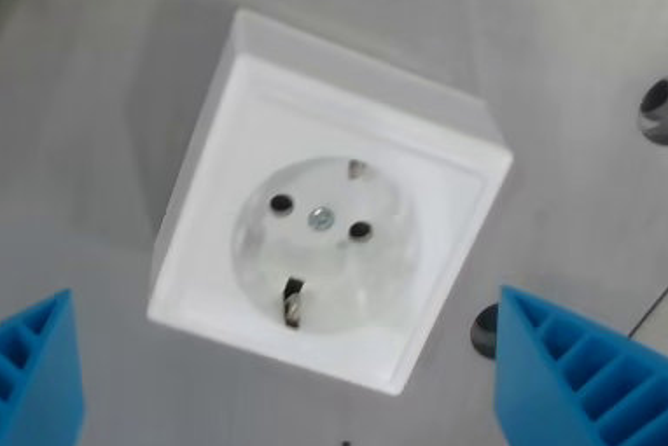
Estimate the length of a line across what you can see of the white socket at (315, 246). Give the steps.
True size ≈ 7.3 cm
Edge pixels: (275, 357), (382, 65)
Size in pixels = √((382 - 275)² + (357 - 65)²) = 311 px
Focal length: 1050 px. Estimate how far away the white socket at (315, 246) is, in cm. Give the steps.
Depth = focal length · true size / size in pixels = 1050 · 7.3 / 311 = 24.6 cm
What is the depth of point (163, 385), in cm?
29.1
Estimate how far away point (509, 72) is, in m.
0.259
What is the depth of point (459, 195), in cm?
21.8
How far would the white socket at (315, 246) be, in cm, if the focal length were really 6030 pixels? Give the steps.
Depth = focal length · true size / size in pixels = 6030 · 7.3 / 311 = 141.5 cm
